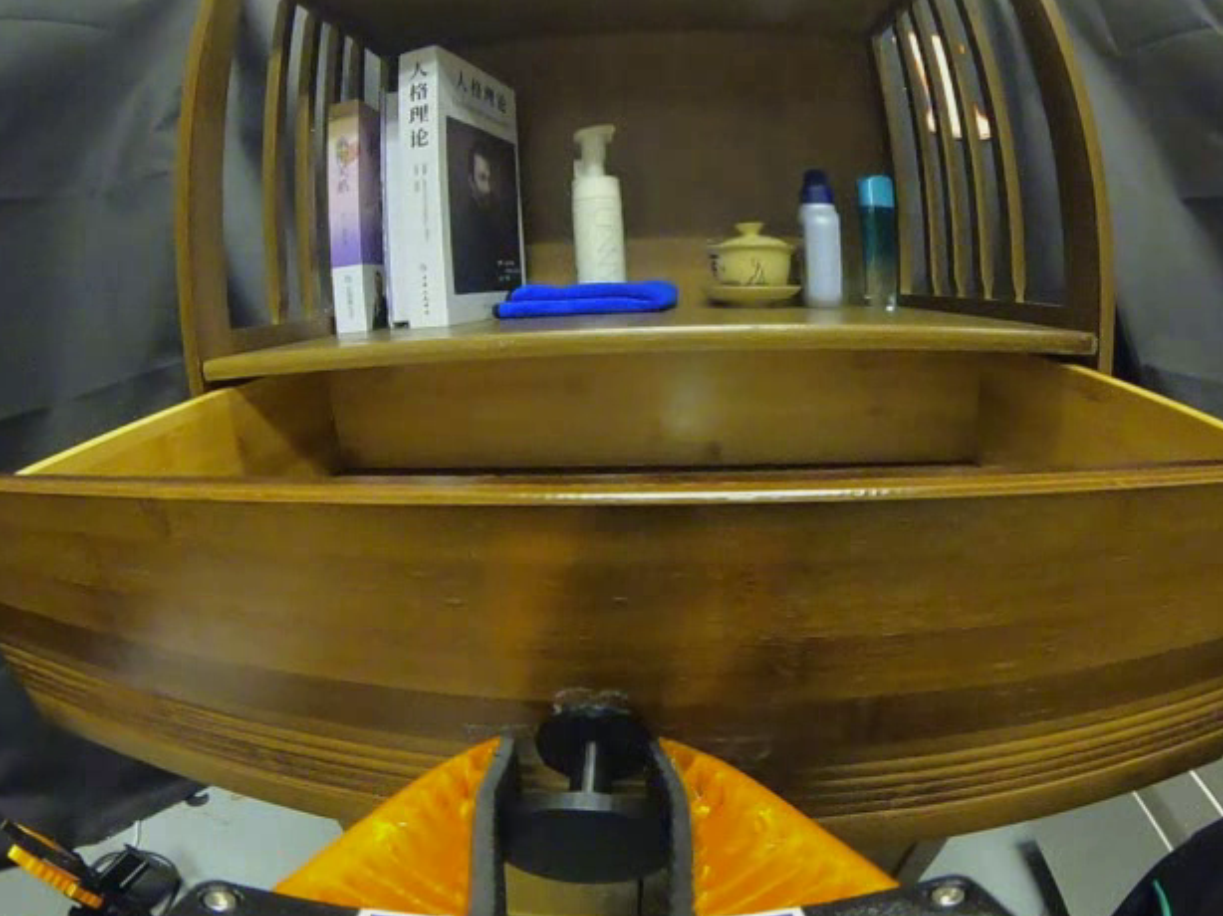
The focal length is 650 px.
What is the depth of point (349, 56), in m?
0.478
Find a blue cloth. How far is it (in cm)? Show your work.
Location: (532, 299)
Opposite edges: (504, 302), (675, 296)
Span in the image = sqrt((675 - 504)**2 + (302 - 296)**2) = 171 px
Actual span ~ 13.8 cm
Depth = focal length * actual span / span in the image = 650 * 13.8 / 171 = 52.5 cm
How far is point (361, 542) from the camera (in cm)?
14.8
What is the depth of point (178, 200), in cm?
30.6
